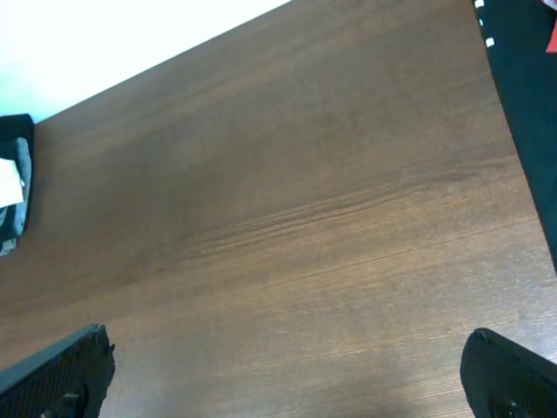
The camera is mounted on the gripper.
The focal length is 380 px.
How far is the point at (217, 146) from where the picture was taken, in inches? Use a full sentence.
The point at (217, 146) has a depth from the camera of 25.2 in.
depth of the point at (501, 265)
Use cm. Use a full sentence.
In this image, the depth of the point at (501, 265) is roughly 43.8 cm.
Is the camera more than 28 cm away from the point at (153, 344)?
Yes
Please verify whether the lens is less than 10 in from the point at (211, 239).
No
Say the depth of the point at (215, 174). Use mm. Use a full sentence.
In camera coordinates, the point at (215, 174) has a depth of 624 mm.
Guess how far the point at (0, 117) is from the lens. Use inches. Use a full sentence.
The point at (0, 117) appears at a camera distance of 31.9 in.
